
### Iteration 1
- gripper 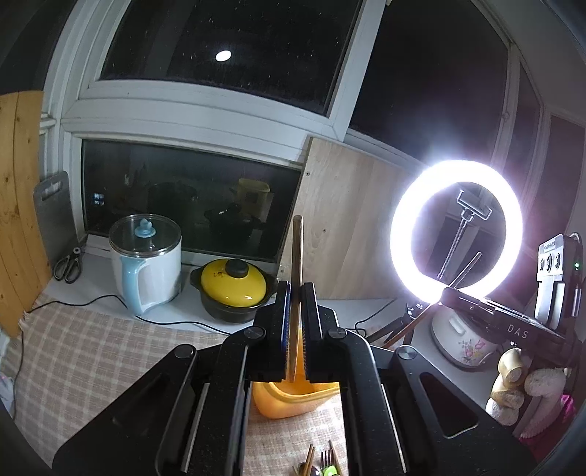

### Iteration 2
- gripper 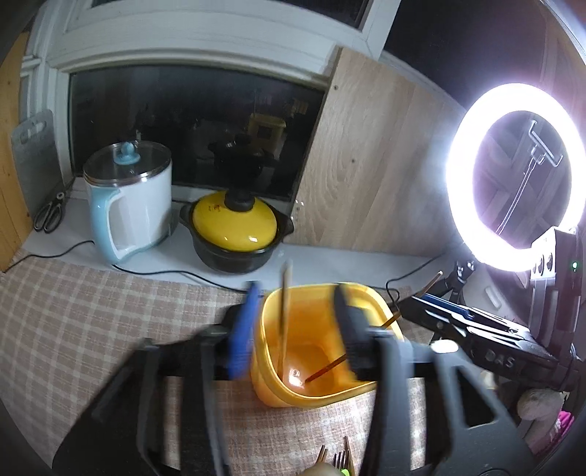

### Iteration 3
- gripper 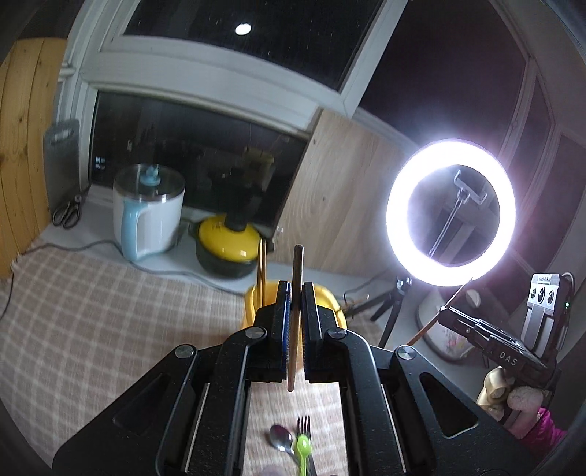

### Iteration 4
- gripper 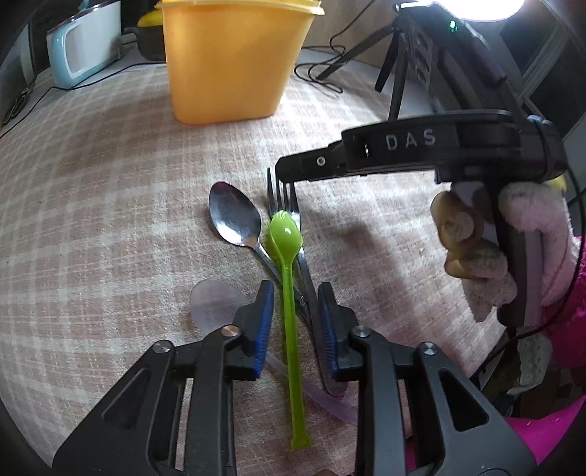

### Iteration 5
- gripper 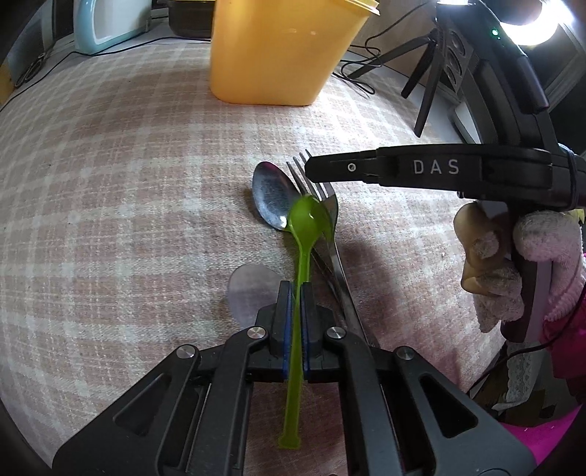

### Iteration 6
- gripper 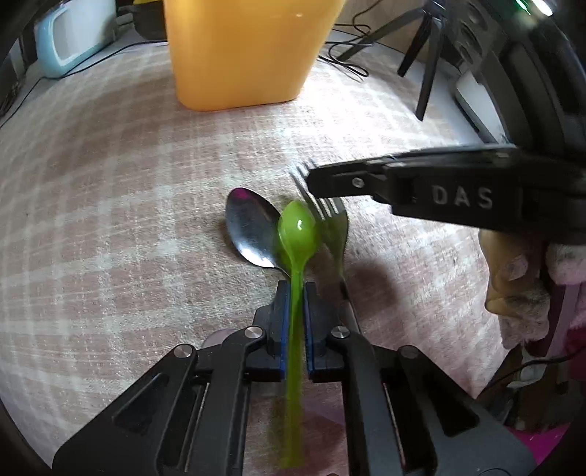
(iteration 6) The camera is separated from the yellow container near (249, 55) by 0.121 metres.
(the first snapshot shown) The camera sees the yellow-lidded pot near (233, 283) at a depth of 0.438 metres.
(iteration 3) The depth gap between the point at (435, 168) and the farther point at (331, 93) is 0.150 metres.
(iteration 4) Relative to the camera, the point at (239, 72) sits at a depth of 0.158 metres.
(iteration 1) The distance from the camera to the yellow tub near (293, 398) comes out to 0.216 metres.
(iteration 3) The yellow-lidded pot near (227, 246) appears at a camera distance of 0.442 metres.
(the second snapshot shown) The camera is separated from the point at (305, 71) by 0.331 metres.
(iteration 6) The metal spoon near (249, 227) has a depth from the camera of 0.128 metres.
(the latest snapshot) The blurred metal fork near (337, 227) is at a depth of 0.148 metres.
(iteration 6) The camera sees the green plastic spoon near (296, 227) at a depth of 0.130 metres.
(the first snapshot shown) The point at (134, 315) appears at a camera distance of 0.365 metres.
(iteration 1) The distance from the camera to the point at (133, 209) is 0.503 metres.
